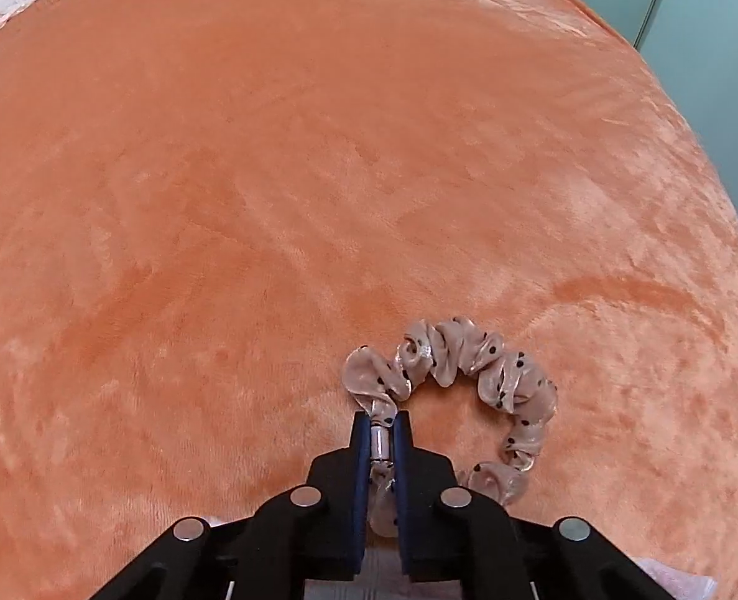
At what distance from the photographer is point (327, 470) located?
90 millimetres

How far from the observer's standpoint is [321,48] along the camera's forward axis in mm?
231

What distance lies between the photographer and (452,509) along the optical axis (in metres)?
0.072

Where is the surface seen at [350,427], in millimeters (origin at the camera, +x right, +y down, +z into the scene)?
(-6, 42, 122)

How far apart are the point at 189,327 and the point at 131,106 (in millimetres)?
177

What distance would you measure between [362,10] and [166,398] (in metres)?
0.341

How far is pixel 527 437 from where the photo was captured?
11.9 cm

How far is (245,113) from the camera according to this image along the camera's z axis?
0.624 ft

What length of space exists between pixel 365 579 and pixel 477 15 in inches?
17.40

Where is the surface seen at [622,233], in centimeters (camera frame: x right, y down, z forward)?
(13.8, -3.8, 17.5)

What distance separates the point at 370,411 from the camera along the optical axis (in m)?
0.122

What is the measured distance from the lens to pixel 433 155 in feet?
0.602

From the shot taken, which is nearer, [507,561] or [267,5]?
[507,561]

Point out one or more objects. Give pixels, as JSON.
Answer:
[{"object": "spotted hair tie", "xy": [480, 379]}]

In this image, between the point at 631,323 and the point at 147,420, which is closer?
the point at 147,420

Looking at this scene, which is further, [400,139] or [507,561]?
[400,139]

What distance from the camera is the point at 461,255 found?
15.6 centimetres

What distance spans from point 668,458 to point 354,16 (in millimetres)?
376
